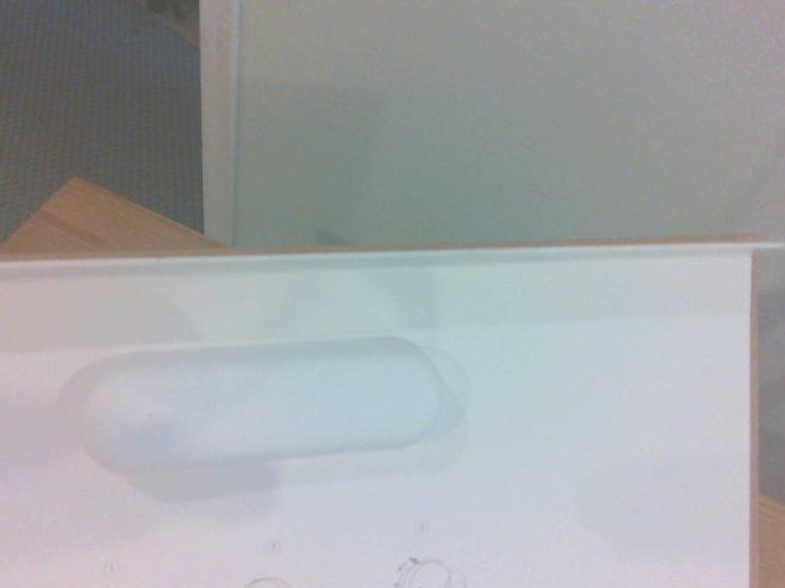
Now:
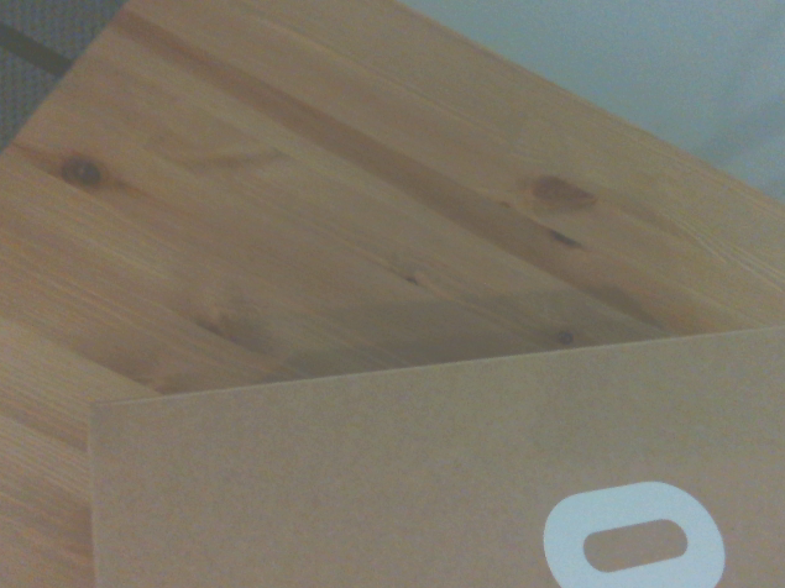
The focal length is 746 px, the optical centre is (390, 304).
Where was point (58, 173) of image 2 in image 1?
out of view
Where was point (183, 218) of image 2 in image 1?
out of view
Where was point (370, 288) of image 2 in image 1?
out of view
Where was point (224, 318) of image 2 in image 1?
out of view
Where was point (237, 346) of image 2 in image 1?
out of view
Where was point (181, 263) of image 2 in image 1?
out of view
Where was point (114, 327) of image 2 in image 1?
out of view
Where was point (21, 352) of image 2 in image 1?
out of view
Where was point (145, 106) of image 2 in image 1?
out of view
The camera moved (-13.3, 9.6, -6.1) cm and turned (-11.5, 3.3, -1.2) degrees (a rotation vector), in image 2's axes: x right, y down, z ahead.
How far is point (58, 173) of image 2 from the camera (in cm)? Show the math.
In image 1: out of view, so can't triangulate
Depth by eye ≈ 46.8 cm
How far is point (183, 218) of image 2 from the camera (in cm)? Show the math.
In image 1: out of view, so can't triangulate
Depth by eye ≈ 47.7 cm
